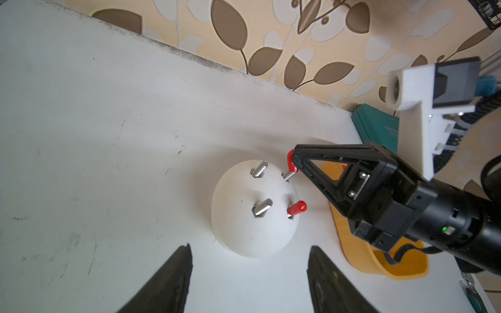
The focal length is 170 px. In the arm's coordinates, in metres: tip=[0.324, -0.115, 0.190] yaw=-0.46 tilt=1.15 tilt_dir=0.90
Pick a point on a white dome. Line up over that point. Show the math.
White dome: pixel (252, 235)
Where the gripper would land: (192, 276)
Error right in the picture ≈ 0.040 m
Error up in the picture ≈ 0.030 m
Picture right, in the arm's axes = (cos(yaw), sin(yaw)) = (cos(-0.46), sin(-0.46)) = (0.896, -0.444)
Picture up, in the arm's axes = (-sin(yaw), cos(yaw)) = (0.444, 0.896)
Move = error right × picture right + error up × picture up = 0.040 × (0.896, -0.444) + 0.030 × (0.444, 0.896) = (0.049, 0.009) m
Goal = tip + move = (0.324, -0.115) + (0.049, 0.009) = (0.373, -0.106) m
Length of the move = √(0.049² + 0.009²) = 0.050 m
Lined up already (within 0.02 m)? 0.050 ≥ 0.02, so no
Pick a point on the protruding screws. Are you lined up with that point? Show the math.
Protruding screws: pixel (287, 176)
Where the gripper would land: (192, 276)
Error right in the picture ≈ 0.075 m
Error up in the picture ≈ 0.091 m
Picture right, in the arm's axes = (cos(yaw), sin(yaw)) = (cos(-0.46), sin(-0.46)) = (0.896, -0.444)
Picture up, in the arm's axes = (-sin(yaw), cos(yaw)) = (0.444, 0.896)
Move = error right × picture right + error up × picture up = 0.075 × (0.896, -0.444) + 0.091 × (0.444, 0.896) = (0.108, 0.048) m
Goal = tip + move = (0.324, -0.115) + (0.108, 0.048) = (0.432, -0.067) m
Length of the move = √(0.108² + 0.048²) = 0.118 m
Lined up (within 0.02 m)? 0.118 ≥ 0.02, so no
